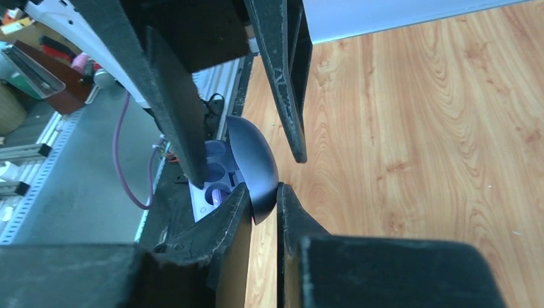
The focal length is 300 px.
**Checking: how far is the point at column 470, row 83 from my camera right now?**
around 49.1cm

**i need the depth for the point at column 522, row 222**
around 36.6cm

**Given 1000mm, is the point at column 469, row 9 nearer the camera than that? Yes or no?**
yes

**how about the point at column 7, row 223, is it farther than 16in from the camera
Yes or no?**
yes

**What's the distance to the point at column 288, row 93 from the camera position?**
around 12.7cm

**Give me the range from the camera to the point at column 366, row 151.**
around 48.8cm

